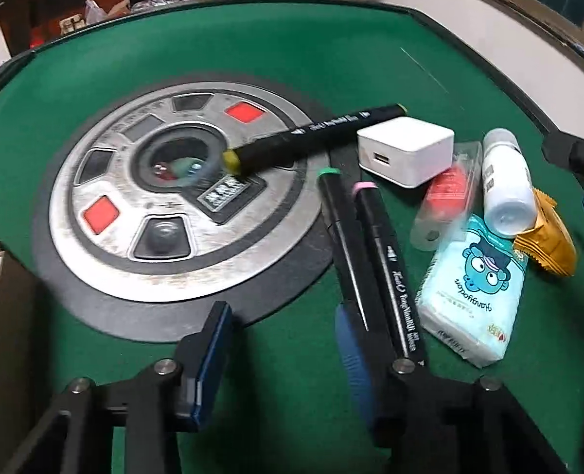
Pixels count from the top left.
Need depth of the surface at column 442, row 95 from the camera. (in inches) Write numbers in words.
Ten inches

Depth of the surface at column 333, row 357 from the viewer (inches)? Write numbers in words.
Five inches

Work out how far the surface at column 435, row 96 is from the camera's viewpoint. (in inches) Write numbers in words.
Ten inches

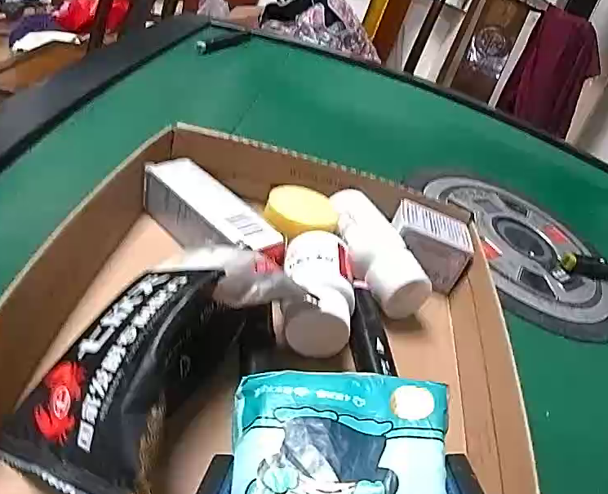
Need depth of the surface at column 419, row 410 from the camera. (in inches) Write numbers in words.
Four inches

Depth of the surface at column 375, row 430 from the viewer (inches)? Write numbers in words.
Four inches

Work out how far the surface at column 85, row 163 is from the camera's viewpoint. (in inches) Write numbers in words.
Twelve inches

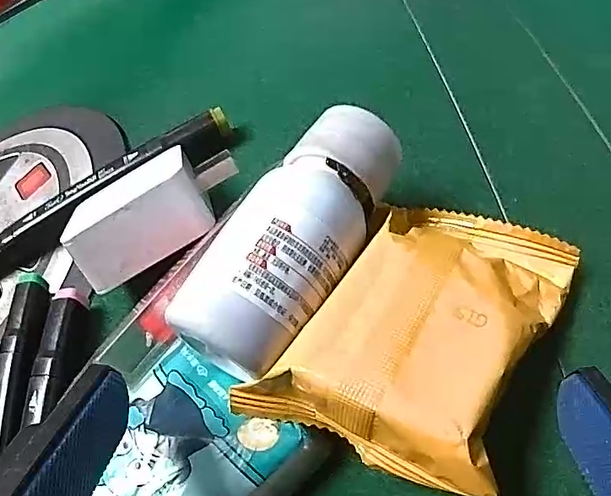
Need depth of the surface at column 83, row 168 from the camera. (in inches) Write numbers in words.
Ten inches

Depth of the surface at column 585, row 73 from the viewer (inches)? Write numbers in words.
Eight inches

Work out how far the surface at column 178, row 66 is from the camera's viewpoint. (in inches) Write numbers in words.
Eleven inches

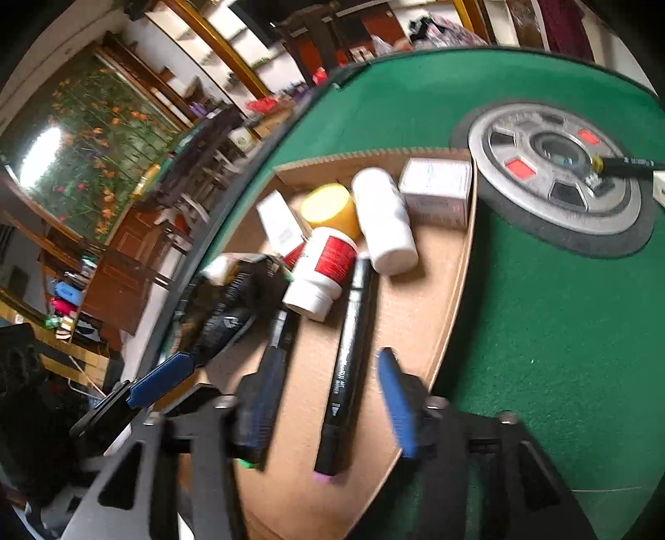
Need depth of the surface at column 293, row 243 from the camera. (in inches) Write numbers in words.
Seven inches

Depth of the surface at column 413, row 421 from the viewer (inches)? Write numbers in words.
Three inches

Work out how far the surface at column 420, row 163 is from the camera's viewpoint. (in inches) Write numbers in words.
Six inches

